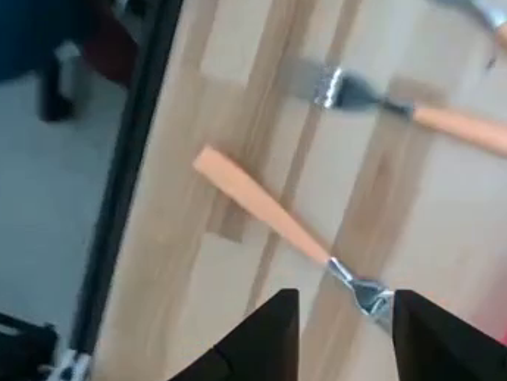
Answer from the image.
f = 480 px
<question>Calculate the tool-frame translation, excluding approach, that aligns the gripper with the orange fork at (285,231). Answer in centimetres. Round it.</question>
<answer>left by 2 centimeters; down by 6 centimeters</answer>
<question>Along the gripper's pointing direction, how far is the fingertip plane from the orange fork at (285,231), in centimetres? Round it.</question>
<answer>20 centimeters</answer>
